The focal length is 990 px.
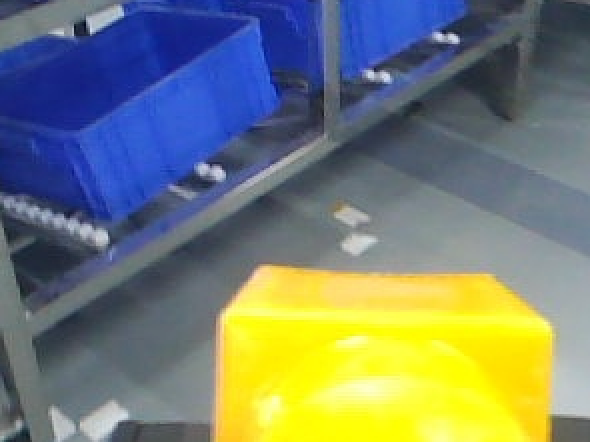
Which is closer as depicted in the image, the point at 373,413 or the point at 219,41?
the point at 373,413

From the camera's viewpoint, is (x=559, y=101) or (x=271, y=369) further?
(x=559, y=101)

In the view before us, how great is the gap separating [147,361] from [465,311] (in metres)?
1.59

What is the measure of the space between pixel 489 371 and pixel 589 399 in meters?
1.54

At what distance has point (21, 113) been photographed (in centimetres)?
171.9

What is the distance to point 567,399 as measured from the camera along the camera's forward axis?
1541mm

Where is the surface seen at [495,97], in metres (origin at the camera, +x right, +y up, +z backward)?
(0.478, 0.297, -2.338)

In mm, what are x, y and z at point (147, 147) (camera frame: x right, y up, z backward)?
(-227, 114, -1544)

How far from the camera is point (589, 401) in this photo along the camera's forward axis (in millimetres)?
1532

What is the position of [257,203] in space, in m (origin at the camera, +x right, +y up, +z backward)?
(-0.076, 0.036, -2.009)

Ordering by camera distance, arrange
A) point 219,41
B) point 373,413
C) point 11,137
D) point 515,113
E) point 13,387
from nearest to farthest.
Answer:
point 373,413 < point 13,387 < point 11,137 < point 219,41 < point 515,113

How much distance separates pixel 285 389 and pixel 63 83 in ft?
5.76

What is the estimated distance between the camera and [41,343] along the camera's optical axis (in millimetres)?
1691

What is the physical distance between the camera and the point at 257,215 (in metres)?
1.98

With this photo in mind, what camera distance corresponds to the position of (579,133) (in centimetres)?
220.2

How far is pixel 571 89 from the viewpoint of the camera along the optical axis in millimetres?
2374

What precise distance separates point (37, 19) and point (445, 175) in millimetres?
1110

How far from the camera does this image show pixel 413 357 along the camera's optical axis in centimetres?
9.1

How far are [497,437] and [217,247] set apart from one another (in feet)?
5.99

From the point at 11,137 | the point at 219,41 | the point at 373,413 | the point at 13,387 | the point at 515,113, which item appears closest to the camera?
the point at 373,413

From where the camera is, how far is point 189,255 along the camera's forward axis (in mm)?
1876

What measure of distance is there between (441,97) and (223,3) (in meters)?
0.66

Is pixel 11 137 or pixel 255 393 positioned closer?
pixel 255 393
